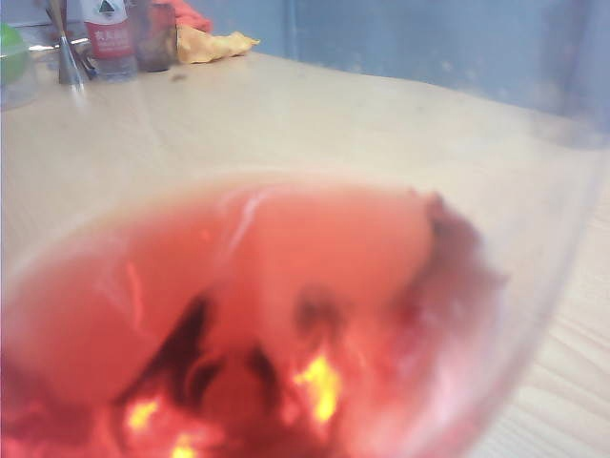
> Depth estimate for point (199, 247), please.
301 mm
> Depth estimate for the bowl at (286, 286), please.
268 mm
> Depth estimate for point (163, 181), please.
401 mm
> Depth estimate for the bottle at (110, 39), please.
691 mm
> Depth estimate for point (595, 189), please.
400 mm
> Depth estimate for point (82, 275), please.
277 mm
